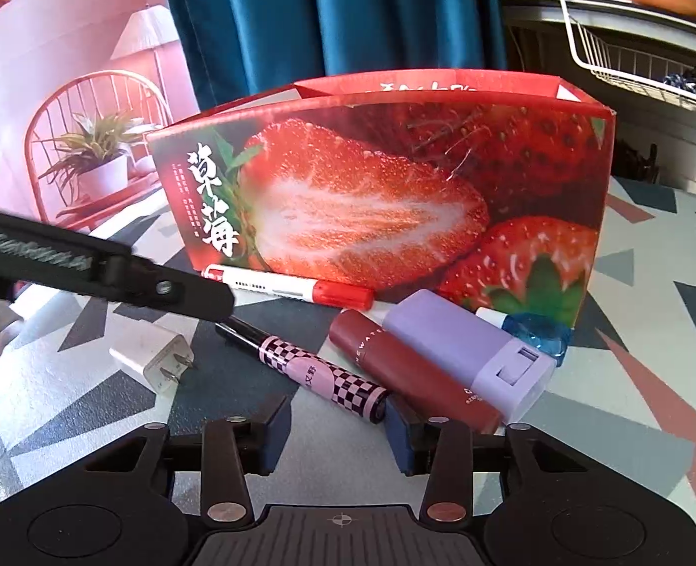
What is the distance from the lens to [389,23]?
42.7 centimetres

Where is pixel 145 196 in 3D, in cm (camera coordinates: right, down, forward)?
(-34.6, -15.5, 56.5)

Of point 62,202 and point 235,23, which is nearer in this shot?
point 235,23

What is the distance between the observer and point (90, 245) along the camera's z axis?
0.09 metres

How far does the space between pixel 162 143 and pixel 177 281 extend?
0.16 metres

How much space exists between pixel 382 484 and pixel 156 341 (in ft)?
0.50

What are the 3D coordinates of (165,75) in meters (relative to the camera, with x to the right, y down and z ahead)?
(-0.460, -0.545, 0.770)

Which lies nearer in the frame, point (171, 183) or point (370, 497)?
point (370, 497)

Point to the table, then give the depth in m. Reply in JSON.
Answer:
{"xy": [655, 366], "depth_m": 0.154}

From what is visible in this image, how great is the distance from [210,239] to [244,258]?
0.03 metres

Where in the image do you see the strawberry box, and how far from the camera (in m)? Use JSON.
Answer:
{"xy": [380, 190], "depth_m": 0.191}

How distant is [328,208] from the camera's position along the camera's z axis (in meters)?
0.21

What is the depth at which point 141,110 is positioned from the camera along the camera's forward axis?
2.528 ft

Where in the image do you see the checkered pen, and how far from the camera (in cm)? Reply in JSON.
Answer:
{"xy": [315, 371], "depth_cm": 17.3}

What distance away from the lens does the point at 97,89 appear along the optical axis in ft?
2.21

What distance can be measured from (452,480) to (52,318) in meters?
0.40

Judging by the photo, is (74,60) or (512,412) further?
(74,60)

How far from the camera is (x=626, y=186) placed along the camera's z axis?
35.9cm

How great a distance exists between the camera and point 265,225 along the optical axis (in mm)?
240

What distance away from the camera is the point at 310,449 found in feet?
0.52
